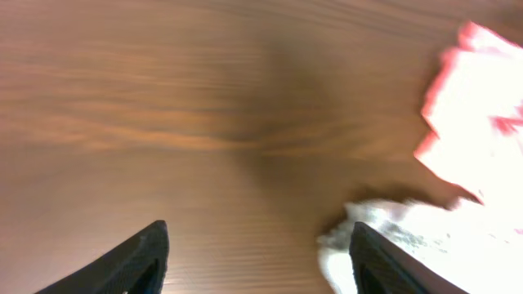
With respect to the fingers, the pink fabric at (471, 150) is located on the right.
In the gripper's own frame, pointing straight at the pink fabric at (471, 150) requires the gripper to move down.
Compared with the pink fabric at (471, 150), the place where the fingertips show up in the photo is lower.
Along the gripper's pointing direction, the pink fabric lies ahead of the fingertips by 257 mm.
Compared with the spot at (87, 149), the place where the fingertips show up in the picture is lower.
